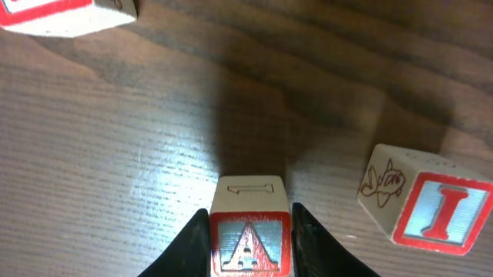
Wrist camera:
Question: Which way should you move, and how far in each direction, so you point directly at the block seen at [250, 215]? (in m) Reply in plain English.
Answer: In the wrist camera view, aligning the jaws with the block seen at [250, 215] takes a move of 0.002 metres to the right and 0.011 metres up.

